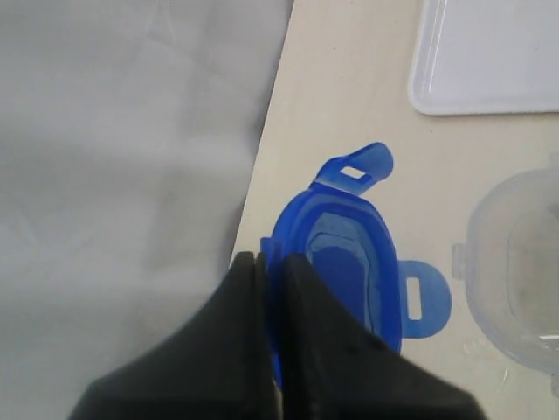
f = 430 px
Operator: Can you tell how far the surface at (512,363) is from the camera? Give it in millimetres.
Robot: 309 mm
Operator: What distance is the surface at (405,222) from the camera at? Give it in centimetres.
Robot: 39.1 cm
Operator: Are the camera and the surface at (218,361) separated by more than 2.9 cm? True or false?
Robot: true
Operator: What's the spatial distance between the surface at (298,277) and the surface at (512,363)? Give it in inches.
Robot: 11.1 in
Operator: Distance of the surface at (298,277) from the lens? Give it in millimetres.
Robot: 102 mm
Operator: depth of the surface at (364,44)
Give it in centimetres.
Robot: 46.8 cm
